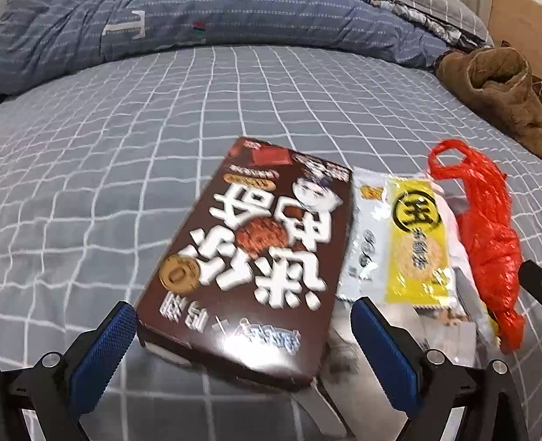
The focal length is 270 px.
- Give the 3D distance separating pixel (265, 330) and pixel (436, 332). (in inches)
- 4.9in
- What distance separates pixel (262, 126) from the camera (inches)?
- 12.3in
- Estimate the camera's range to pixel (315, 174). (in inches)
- 7.1in
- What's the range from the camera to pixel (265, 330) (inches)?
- 4.4in
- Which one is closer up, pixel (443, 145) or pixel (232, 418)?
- Pixel (232, 418)
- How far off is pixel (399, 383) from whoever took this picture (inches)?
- 2.5in
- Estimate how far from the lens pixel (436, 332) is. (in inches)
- 5.7in
